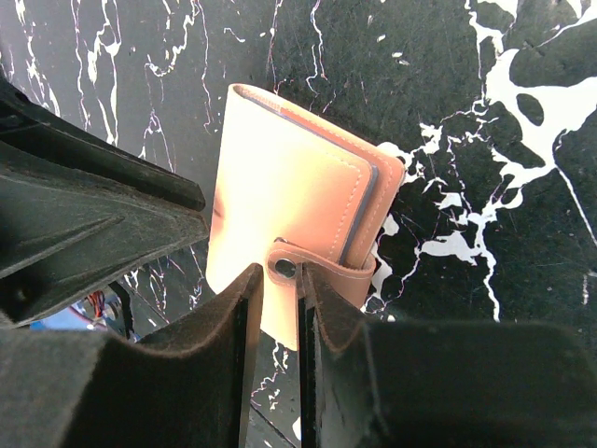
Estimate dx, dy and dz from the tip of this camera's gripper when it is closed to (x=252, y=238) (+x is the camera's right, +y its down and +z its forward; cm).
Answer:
(-1.3, -1.2, 1.4)

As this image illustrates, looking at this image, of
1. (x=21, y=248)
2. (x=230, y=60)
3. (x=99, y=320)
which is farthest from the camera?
(x=99, y=320)

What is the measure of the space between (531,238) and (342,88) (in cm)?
8.0

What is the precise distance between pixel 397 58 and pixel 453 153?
35 millimetres

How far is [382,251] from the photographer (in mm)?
147

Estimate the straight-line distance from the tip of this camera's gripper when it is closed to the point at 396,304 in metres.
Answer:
0.051

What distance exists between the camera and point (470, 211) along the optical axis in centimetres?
11.9

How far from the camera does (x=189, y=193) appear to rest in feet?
0.560

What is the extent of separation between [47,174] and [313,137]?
9.1cm

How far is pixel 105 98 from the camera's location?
244 mm

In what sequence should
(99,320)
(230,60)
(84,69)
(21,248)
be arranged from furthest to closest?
(99,320)
(84,69)
(230,60)
(21,248)

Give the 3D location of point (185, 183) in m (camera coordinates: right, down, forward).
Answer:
(-0.053, -0.020, 0.170)

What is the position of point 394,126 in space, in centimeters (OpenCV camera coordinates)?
(3.3, -3.5, 12.6)

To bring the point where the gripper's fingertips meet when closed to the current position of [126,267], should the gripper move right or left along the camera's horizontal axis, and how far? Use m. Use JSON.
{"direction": "left", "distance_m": 0.064}

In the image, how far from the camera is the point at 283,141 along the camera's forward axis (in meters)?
0.135

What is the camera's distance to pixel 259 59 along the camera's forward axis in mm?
152

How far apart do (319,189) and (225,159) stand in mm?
47

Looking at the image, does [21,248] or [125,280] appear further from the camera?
[125,280]

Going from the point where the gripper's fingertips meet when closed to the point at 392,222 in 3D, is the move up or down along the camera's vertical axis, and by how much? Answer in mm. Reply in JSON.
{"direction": "up", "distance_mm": 19}

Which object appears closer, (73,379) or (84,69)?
(73,379)

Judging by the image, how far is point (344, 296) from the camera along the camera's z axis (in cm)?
14.6

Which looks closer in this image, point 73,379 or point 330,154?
point 73,379

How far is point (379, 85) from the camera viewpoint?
0.124 metres

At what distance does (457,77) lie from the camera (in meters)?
0.108

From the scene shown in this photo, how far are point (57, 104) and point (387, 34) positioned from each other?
0.961 feet

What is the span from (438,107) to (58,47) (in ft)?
0.917

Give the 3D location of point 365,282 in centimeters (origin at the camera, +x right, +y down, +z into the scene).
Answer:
(2.6, 2.2, 14.5)
